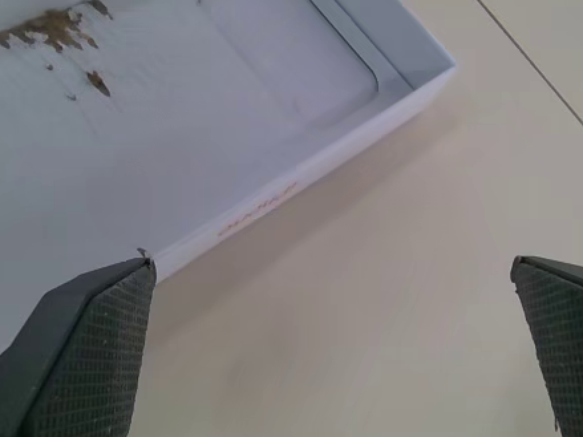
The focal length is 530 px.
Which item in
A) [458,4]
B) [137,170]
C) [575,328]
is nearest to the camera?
[575,328]

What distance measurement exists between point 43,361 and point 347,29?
214mm

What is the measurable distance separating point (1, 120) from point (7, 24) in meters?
0.041

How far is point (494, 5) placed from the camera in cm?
28.2

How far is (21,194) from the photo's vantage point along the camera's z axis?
0.560 feet

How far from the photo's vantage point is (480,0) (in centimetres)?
28.1

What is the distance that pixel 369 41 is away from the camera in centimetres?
24.0

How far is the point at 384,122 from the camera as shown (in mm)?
205

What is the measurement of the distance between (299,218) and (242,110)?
0.165ft

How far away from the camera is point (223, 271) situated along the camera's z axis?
177 mm

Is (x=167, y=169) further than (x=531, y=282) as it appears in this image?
Yes

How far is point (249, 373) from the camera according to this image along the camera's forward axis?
0.535 ft

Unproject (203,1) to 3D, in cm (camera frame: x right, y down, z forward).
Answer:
(-3.8, -9.3, 22.8)

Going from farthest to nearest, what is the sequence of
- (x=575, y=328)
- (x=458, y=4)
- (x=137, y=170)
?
(x=458, y=4)
(x=137, y=170)
(x=575, y=328)

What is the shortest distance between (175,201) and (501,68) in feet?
0.587

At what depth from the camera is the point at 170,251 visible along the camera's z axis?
0.150 meters

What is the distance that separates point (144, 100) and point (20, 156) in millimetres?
49

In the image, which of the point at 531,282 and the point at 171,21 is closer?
the point at 531,282

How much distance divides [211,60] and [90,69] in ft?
0.156

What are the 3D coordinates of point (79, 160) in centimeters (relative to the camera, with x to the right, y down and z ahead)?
(-7.3, -2.0, 18.1)

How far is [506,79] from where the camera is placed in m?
0.261

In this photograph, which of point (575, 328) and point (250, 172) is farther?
point (250, 172)

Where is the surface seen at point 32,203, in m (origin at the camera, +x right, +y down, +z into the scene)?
(-0.085, -0.005, 0.170)
